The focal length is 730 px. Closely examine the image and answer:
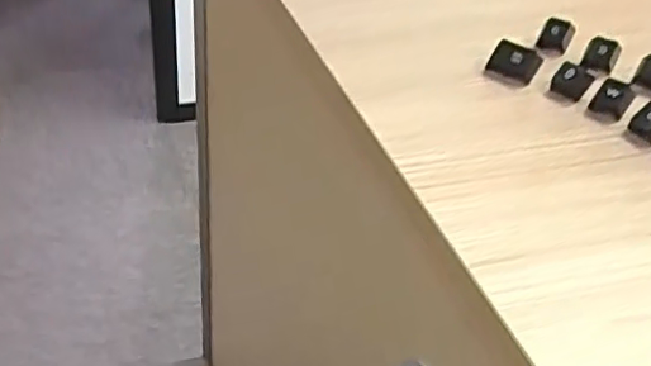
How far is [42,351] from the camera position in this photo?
3.831 feet

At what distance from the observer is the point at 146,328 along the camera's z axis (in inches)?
47.63

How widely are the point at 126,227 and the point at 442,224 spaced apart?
113.0 centimetres

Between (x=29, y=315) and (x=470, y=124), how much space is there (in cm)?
105.1

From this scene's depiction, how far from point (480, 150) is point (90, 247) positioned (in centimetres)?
105.4

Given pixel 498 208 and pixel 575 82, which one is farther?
pixel 575 82

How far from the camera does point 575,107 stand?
41.3 cm

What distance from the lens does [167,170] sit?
58.74 inches

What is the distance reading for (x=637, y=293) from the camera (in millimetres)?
300

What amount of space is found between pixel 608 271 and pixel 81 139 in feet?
4.596

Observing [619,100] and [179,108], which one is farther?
[179,108]

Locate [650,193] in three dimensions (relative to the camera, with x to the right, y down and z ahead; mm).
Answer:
(149, 6, 357)

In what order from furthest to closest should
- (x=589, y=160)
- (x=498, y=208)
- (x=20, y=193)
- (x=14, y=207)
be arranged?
(x=20, y=193) > (x=14, y=207) > (x=589, y=160) > (x=498, y=208)

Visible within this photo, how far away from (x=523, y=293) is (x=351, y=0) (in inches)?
10.69

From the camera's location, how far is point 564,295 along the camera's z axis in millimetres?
296

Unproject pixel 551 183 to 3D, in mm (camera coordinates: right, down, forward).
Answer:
(104, 1, 354)

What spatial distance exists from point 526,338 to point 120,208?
122.2 cm

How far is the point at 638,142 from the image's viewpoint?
39.0cm

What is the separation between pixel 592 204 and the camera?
34.3 cm

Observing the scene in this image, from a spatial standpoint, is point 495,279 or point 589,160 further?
point 589,160

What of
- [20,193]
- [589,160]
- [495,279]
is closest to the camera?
[495,279]

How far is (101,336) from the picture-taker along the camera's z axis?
1.193 m

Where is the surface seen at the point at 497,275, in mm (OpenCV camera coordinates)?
(69, 38, 303)
